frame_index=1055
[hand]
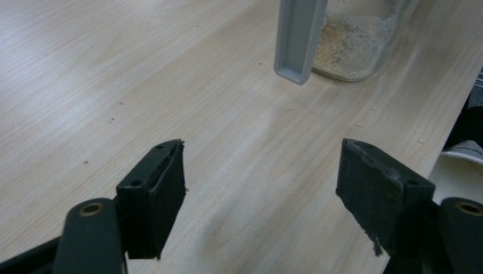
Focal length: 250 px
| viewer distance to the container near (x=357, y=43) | 200 millimeters |
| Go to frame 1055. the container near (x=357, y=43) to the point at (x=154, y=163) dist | 191 millimeters |
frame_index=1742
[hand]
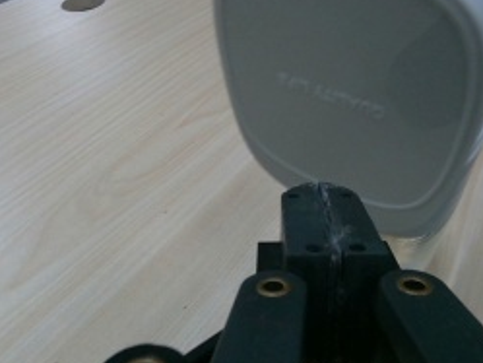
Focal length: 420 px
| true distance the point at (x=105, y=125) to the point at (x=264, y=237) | 169 millimeters |
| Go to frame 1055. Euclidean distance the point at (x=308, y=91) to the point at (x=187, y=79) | 91 millimeters |
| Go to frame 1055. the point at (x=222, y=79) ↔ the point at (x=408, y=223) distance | 151 millimeters |
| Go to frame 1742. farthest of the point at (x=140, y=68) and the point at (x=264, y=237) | The point at (x=140, y=68) |
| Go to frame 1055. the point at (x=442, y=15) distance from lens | 215 millimeters |
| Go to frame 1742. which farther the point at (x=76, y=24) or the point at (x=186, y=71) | The point at (x=76, y=24) |
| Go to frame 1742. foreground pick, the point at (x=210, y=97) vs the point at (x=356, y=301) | The point at (x=356, y=301) |
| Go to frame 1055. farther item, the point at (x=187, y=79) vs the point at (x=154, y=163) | The point at (x=187, y=79) |
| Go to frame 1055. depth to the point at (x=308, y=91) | 175 millimeters |
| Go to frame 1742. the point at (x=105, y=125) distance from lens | 343 millimeters |
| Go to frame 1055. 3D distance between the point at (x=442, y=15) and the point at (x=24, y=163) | 343 millimeters |
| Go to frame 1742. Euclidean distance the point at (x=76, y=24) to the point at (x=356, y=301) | 479 millimeters |
